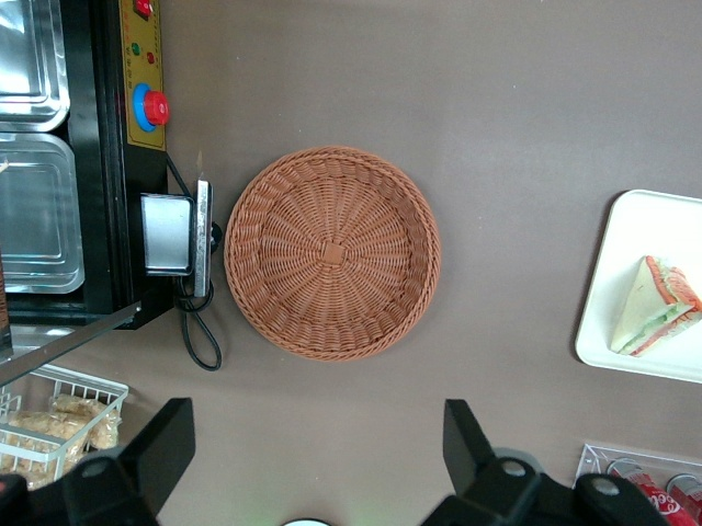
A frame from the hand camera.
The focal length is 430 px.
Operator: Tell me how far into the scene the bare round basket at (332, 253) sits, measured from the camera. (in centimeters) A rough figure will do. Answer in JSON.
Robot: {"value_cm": 61}
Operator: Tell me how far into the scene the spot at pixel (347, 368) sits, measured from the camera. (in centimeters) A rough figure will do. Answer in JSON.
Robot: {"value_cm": 66}
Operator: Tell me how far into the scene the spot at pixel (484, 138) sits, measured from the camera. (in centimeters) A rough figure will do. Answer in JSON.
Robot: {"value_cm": 59}
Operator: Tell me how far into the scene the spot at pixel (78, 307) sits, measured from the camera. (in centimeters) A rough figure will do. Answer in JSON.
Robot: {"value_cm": 53}
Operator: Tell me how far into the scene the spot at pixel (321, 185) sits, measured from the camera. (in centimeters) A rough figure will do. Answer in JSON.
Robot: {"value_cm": 59}
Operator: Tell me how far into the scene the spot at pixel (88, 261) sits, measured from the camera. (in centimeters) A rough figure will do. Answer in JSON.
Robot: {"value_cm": 51}
